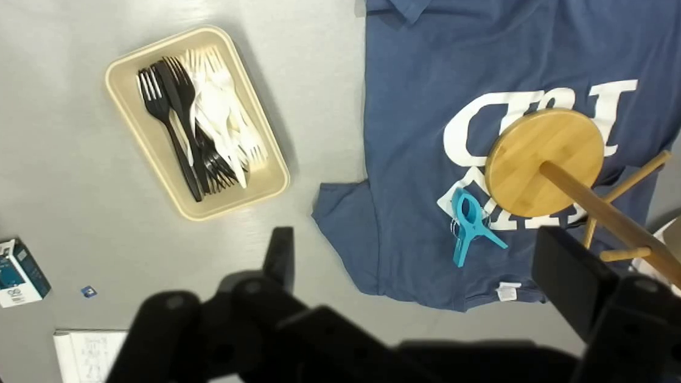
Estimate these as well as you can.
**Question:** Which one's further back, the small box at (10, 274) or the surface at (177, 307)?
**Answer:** Looks like the small box at (10, 274).

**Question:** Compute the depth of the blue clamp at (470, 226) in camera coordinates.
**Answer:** Roughly 67.6 centimetres from the viewpoint.

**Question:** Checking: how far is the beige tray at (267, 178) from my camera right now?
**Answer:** Around 59.9 centimetres.

